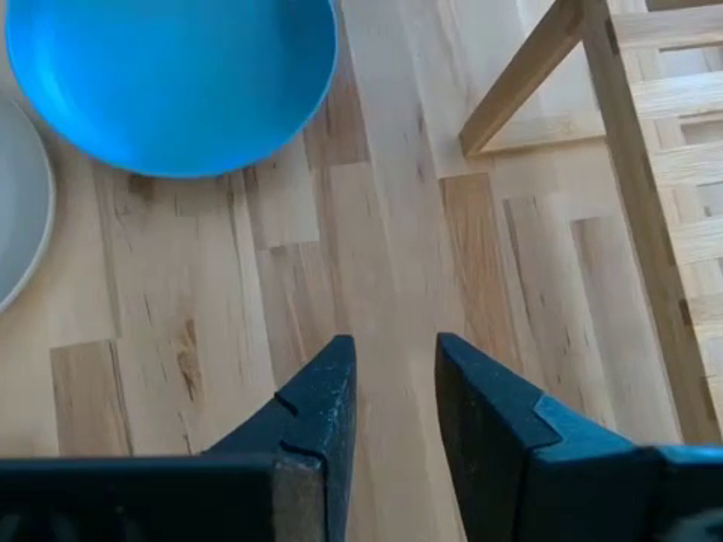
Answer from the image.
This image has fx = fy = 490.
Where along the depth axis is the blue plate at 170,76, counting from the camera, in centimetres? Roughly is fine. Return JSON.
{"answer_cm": 32}

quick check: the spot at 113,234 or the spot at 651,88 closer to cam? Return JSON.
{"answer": "spot at 651,88"}

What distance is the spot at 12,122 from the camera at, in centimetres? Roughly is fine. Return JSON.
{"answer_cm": 30}

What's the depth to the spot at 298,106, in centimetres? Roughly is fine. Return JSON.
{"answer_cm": 32}

